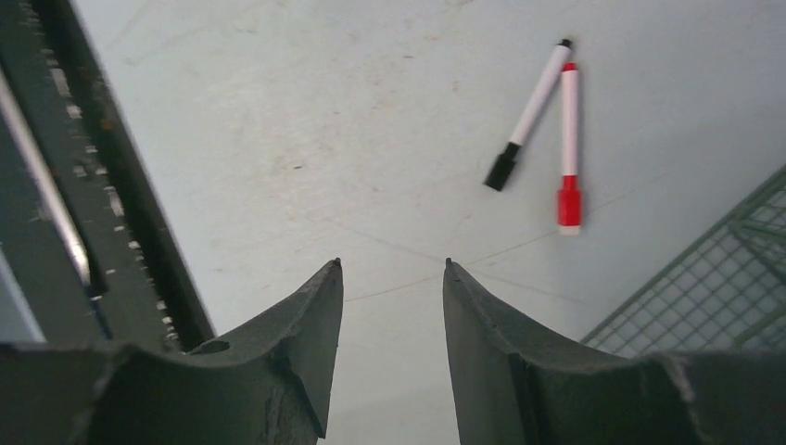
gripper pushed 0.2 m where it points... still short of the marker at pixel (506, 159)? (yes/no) No
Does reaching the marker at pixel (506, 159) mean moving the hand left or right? Confirmed: right.
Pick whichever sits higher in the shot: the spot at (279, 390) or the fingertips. The fingertips are higher in the shot.
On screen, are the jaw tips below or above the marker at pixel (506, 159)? The jaw tips appear below the marker at pixel (506, 159) in the camera image.
